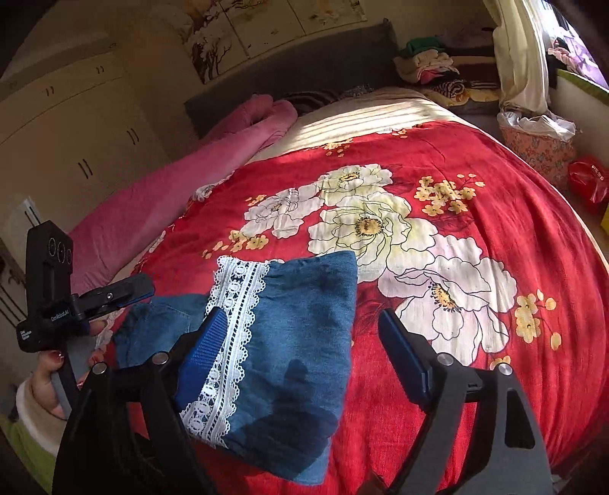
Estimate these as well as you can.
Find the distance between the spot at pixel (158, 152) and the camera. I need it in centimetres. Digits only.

241.1

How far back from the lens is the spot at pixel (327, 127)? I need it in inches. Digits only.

33.7

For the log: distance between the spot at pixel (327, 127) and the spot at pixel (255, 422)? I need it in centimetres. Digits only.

96.3

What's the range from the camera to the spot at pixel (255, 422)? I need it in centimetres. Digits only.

15.4

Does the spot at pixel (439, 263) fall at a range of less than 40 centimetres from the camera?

Yes.

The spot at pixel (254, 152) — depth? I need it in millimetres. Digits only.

930

